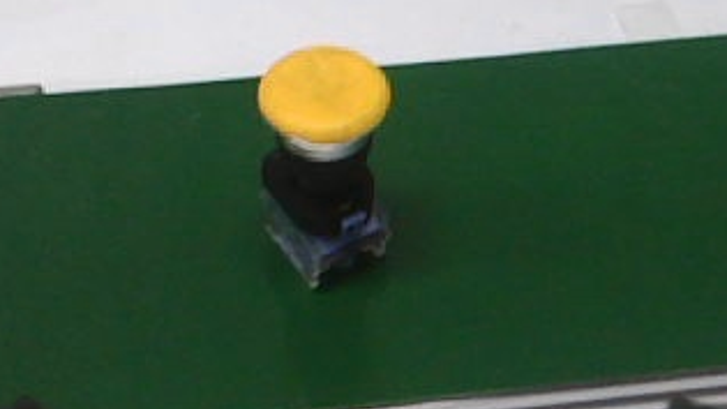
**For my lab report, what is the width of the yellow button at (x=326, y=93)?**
approximately 3.7 centimeters

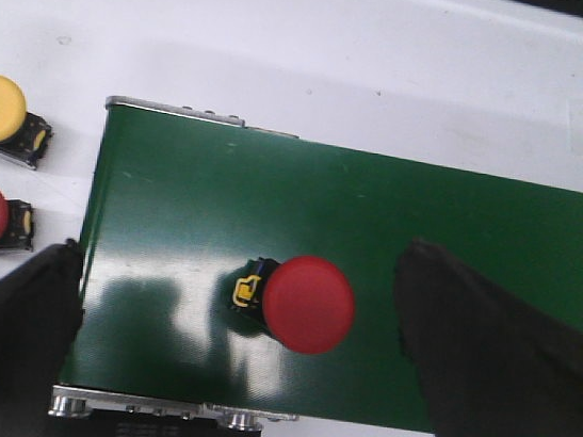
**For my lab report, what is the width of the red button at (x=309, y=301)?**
approximately 3.5 centimeters

